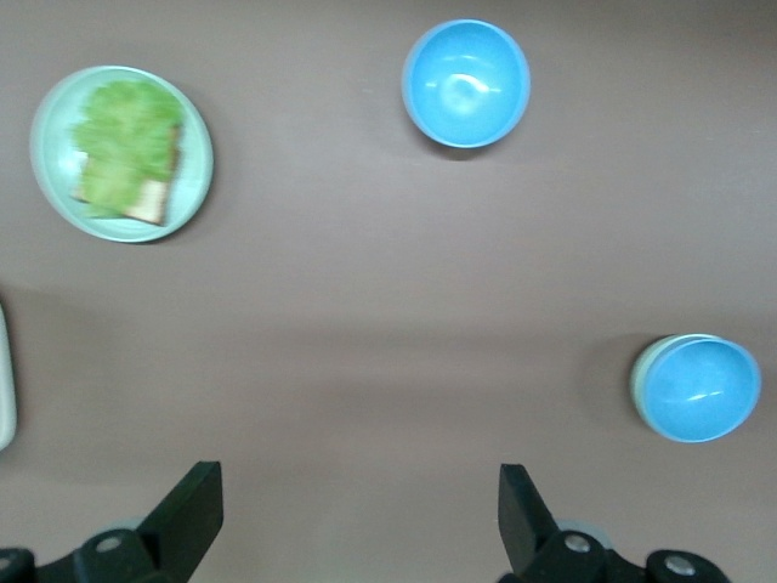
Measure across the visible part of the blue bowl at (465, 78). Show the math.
True size ~ 14.0 cm
Edge pixels: (402, 83), (529, 83)
Apparent size = 529 - 402 = 127 px
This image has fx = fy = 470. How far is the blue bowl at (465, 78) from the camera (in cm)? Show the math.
Distance from the camera = focal length * true size / apparent size = 470 * 14.0 / 127 = 51.8 cm
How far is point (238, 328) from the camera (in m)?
0.598
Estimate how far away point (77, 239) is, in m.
0.578
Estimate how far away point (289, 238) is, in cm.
58.2
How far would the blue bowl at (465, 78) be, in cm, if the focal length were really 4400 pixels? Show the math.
Distance from the camera = focal length * true size / apparent size = 4400 * 14.0 / 127 = 485.0 cm
